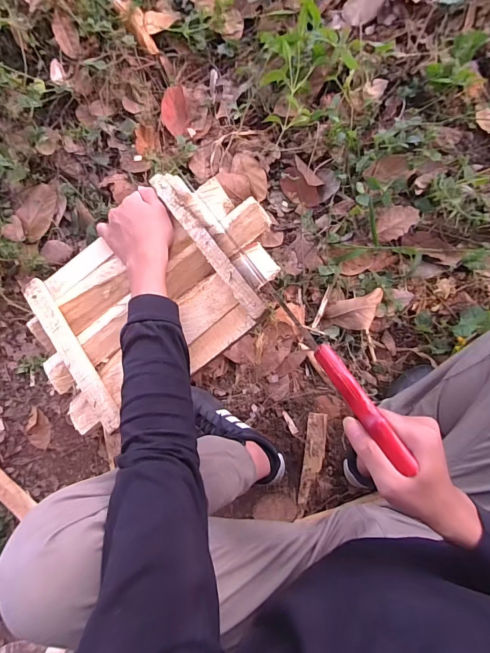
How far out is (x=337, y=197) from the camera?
2.549 feet

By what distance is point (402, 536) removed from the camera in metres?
0.454

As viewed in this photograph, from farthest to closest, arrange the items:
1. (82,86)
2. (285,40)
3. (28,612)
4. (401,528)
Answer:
(82,86)
(285,40)
(401,528)
(28,612)

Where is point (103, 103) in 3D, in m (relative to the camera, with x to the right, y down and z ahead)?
(-0.308, -0.486, 0.812)

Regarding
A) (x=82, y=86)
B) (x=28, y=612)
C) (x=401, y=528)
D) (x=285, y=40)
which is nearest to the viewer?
(x=28, y=612)

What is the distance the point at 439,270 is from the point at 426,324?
0.373ft

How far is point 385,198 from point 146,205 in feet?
1.622

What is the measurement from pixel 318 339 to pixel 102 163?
24.01 inches

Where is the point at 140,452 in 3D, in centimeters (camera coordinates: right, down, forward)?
(-10.8, 13.0, 38.3)

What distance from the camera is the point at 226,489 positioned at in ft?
1.895

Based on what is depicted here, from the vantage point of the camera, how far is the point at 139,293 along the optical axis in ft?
1.539

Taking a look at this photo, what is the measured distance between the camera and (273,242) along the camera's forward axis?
79.9 cm

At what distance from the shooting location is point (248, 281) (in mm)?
482

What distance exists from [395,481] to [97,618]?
0.255 meters

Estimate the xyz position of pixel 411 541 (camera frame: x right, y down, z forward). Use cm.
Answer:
(19.3, 25.0, 43.2)

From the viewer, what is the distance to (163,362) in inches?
17.16

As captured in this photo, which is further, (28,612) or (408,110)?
(408,110)

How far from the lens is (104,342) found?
52.7cm

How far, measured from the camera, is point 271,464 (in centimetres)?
70.2

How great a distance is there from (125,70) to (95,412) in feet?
2.403

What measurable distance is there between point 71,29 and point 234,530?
1002mm

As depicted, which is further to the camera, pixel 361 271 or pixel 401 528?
pixel 361 271

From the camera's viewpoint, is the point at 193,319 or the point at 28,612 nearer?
the point at 28,612
